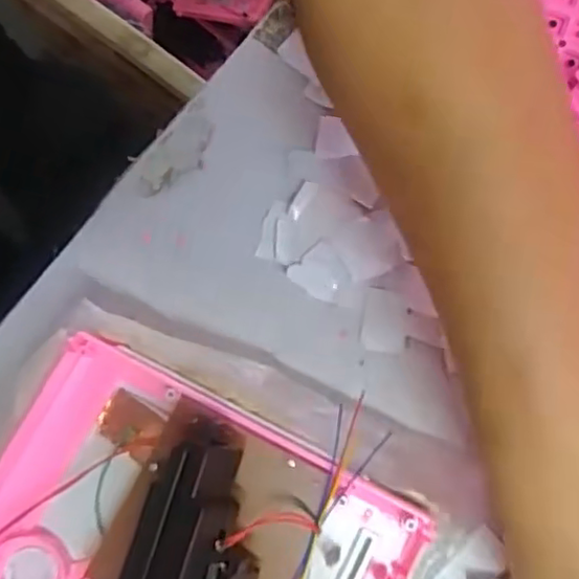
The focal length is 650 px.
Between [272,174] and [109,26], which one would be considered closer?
[272,174]

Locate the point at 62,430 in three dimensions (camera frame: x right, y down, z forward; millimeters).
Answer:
(-92, 57, 284)

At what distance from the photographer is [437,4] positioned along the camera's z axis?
187mm

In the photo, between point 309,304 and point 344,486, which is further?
point 309,304

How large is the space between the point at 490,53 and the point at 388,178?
49 mm

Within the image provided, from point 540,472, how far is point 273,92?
222 mm

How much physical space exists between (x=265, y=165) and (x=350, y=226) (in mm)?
52

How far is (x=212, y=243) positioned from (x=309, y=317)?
0.195ft

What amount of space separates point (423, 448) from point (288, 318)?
0.086 meters

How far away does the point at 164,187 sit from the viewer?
0.326 meters

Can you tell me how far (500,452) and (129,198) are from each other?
21.4 centimetres

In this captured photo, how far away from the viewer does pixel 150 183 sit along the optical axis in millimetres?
327

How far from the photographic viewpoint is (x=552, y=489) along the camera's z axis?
19.5cm

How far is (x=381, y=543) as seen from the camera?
0.878 feet

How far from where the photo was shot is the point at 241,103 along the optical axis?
328 mm

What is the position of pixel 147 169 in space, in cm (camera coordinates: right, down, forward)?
(-6.9, -6.0, 32.9)

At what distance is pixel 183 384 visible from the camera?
27.2 cm

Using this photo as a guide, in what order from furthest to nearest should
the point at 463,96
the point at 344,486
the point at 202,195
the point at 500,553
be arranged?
1. the point at 202,195
2. the point at 500,553
3. the point at 344,486
4. the point at 463,96

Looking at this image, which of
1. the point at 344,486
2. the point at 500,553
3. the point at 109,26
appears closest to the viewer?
the point at 344,486

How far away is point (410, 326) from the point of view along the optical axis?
1.006 feet

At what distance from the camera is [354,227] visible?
0.311m

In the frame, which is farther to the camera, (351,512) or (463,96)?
(351,512)

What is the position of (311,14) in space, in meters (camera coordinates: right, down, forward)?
(0.007, -0.090, 0.206)
